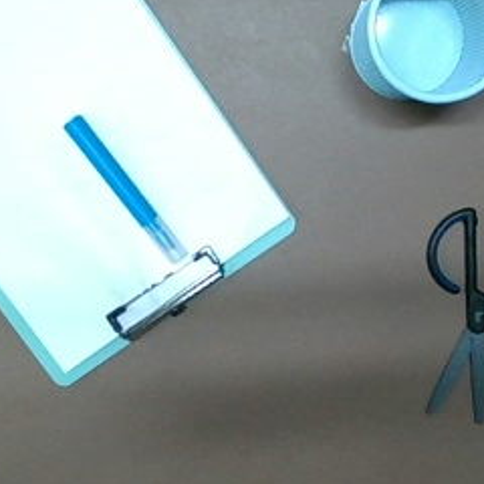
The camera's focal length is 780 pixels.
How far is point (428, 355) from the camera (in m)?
0.59
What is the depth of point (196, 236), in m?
0.58
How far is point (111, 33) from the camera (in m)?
0.56
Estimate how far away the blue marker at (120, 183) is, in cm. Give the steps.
Actual span ≈ 12.7 cm
Edges: (71, 119), (179, 260)
Span in the image = √((179 − 71)² + (260 − 119)²) = 178 px
Distance from the camera = focal length × actual span / span in the image = 780 × 12.7 / 178 = 55.7 cm
